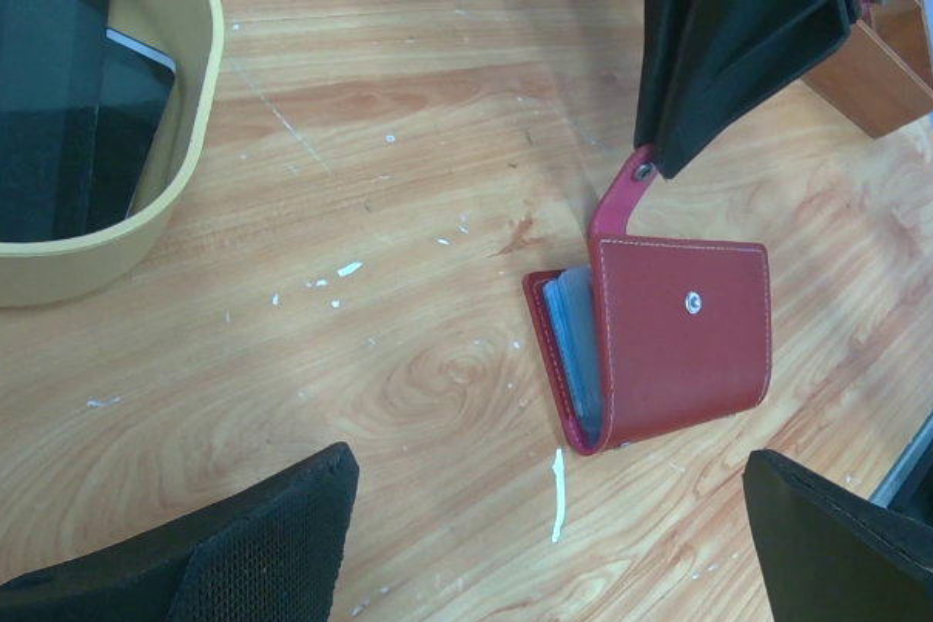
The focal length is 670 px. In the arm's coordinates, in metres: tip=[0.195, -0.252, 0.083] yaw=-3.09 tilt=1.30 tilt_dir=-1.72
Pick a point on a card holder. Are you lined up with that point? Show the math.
Card holder: at (680, 289)
Where the gripper would land if lowered straight down: (407, 504)
Error right in the picture ~ 0.090 m
Error up in the picture ~ 0.091 m
Picture right, in the arm's axes = (cos(yaw), sin(yaw)) = (cos(-3.09), sin(-3.09)) = (-0.999, -0.052)
Picture up, in the arm's axes = (-sin(yaw), cos(yaw)) = (0.052, -0.999)
Move = error right * picture right + error up * picture up = 0.090 * (-0.999, -0.052) + 0.091 * (0.052, -0.999) = (-0.085, -0.096) m
New position = tip + move = (0.195, -0.252) + (-0.085, -0.096) = (0.110, -0.348) m
Distance to move = sqrt((-0.085)**2 + (-0.096)**2) = 0.128 m
Lined up (within 0.02 m)? 0.128 >= 0.02, so no
